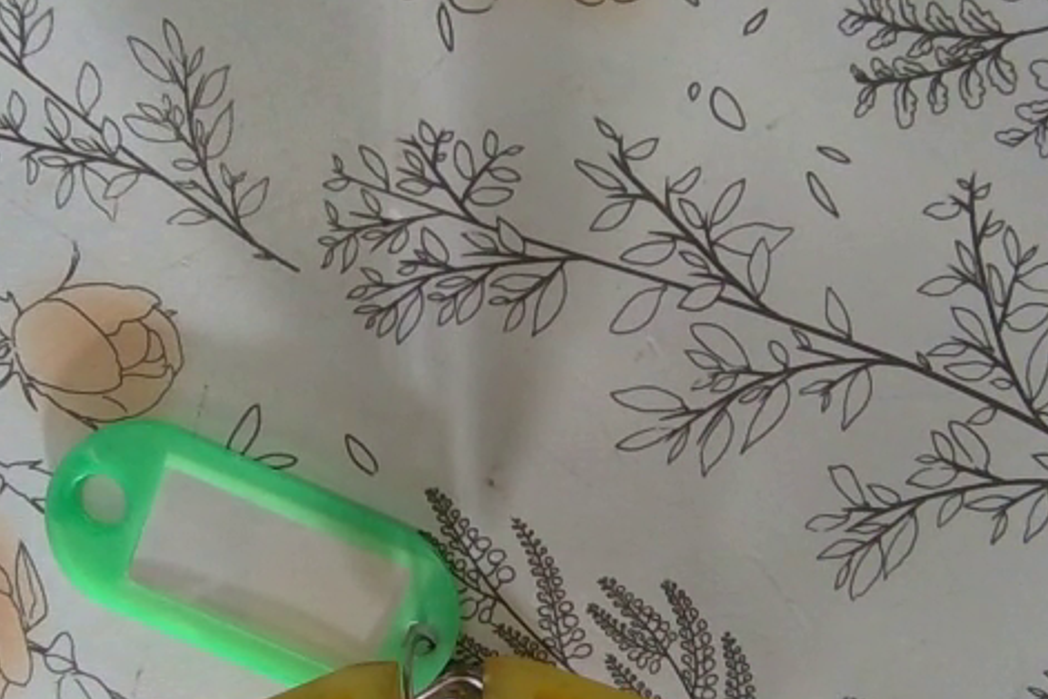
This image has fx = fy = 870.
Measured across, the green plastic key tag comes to 2.3 cm.
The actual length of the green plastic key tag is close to 4.9 cm.
